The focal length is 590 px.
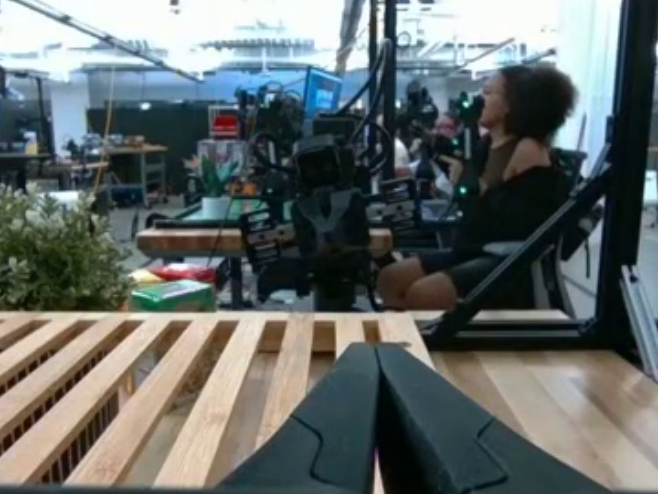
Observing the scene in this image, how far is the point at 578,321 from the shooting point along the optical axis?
83.0 cm

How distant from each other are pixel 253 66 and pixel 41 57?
1880 mm

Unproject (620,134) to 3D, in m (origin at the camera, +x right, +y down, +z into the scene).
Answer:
(0.359, -0.138, 0.733)

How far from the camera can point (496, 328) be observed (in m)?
0.814

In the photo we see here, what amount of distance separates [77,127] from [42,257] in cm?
556.3

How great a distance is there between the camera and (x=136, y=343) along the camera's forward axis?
293 mm

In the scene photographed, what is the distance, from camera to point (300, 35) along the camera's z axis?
212.14 inches

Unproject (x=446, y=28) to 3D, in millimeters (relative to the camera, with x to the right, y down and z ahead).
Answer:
(1037, -1921, 5285)

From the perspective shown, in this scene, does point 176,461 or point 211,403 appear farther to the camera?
point 211,403

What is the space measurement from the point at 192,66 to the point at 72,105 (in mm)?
1174

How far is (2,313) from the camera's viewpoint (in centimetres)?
34.4

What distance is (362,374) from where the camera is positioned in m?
0.088

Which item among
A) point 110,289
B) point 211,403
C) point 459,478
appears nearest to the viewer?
point 459,478

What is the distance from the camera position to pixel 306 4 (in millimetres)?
5324

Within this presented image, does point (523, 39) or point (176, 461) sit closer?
point (176, 461)

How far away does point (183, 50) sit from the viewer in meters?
5.335

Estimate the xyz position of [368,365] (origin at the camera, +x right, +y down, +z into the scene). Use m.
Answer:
(0.006, 0.019, 0.093)

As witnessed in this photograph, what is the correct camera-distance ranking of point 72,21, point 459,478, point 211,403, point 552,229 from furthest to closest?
point 72,21
point 552,229
point 211,403
point 459,478

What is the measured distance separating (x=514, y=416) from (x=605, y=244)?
302 mm

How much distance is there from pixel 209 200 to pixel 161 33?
366.5 centimetres

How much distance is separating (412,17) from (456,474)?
5648 millimetres

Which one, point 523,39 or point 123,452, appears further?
point 523,39

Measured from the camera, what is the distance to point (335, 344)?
0.320m
